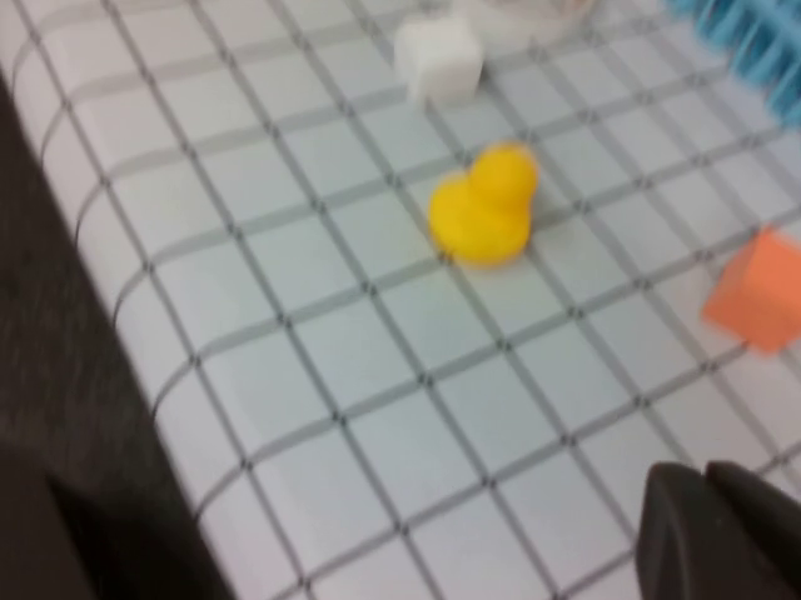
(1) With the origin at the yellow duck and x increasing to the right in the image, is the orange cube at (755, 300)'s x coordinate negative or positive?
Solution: Positive.
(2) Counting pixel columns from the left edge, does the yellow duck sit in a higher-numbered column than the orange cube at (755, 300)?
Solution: No.
